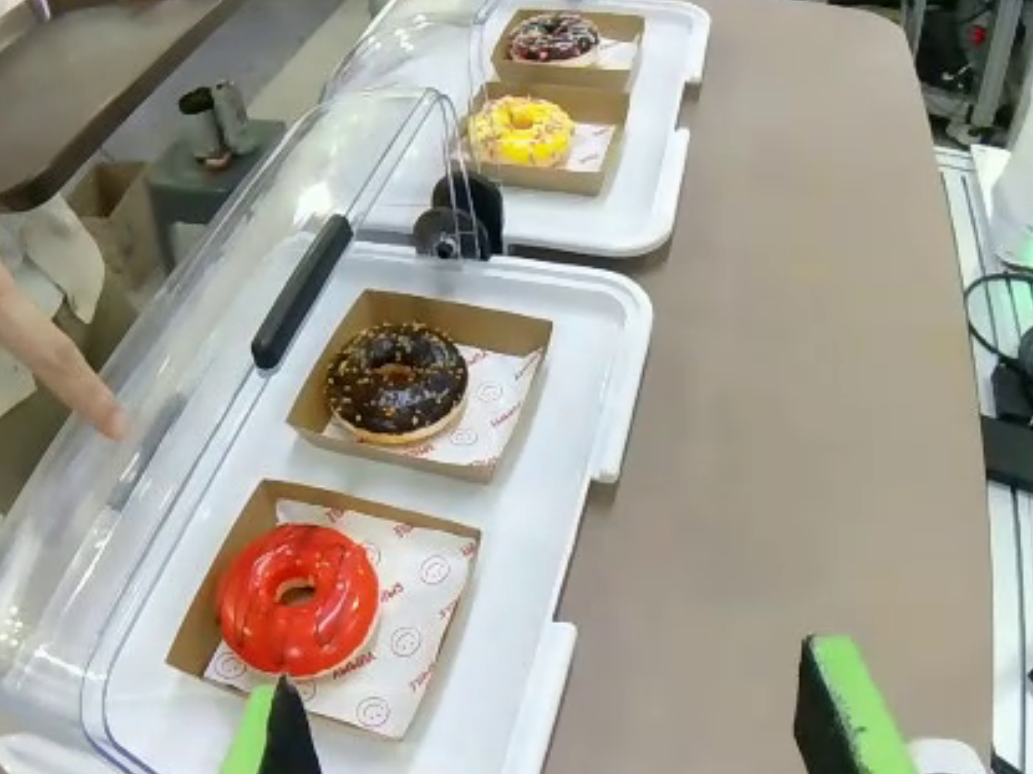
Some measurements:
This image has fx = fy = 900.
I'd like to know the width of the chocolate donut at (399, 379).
0.090 meters.
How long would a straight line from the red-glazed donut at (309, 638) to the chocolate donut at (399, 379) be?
0.188 meters.
